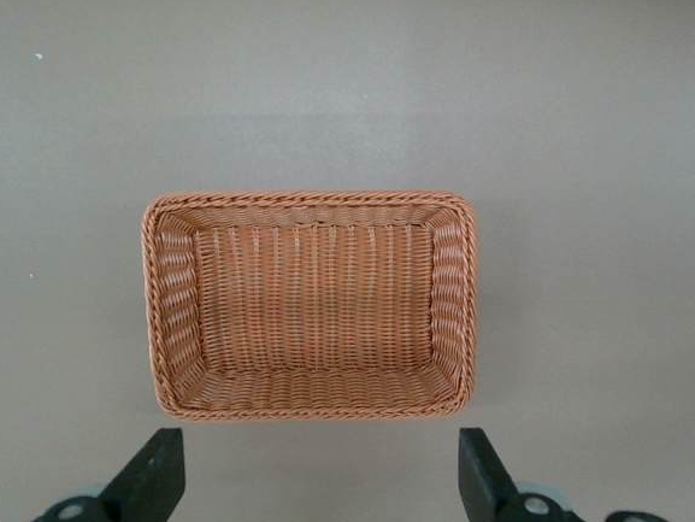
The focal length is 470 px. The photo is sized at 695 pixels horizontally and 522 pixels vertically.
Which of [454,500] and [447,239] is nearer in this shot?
[447,239]

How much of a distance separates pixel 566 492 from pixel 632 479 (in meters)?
0.086

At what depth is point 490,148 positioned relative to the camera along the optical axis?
53.0cm

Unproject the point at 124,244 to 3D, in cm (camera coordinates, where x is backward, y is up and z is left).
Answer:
(-53.5, 1.9, 25.5)

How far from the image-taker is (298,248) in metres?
0.535

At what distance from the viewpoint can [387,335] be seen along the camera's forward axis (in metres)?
0.551

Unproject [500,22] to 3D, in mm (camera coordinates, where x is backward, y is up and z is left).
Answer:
(-512, 264, -169)

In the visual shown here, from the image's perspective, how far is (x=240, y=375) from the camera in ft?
1.805

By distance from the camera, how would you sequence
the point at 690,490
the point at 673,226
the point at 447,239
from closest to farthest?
the point at 447,239 → the point at 673,226 → the point at 690,490

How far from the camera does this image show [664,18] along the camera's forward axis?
515 millimetres

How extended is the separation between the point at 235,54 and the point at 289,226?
196 mm

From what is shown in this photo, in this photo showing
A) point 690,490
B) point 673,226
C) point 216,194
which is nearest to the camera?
point 216,194

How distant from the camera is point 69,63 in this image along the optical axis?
1.669ft

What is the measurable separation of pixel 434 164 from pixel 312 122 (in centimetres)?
14.5

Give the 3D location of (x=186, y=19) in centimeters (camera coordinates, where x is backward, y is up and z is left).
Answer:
(-50.5, 26.2, 17.5)

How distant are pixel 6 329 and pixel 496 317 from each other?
1.893 ft

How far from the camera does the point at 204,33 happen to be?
50.8cm

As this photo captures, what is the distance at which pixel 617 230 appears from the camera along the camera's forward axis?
544mm

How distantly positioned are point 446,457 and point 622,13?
0.554 m

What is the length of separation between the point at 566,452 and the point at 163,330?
1.656ft

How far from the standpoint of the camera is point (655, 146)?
53.3cm

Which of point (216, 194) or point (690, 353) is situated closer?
point (216, 194)

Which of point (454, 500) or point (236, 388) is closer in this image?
point (236, 388)
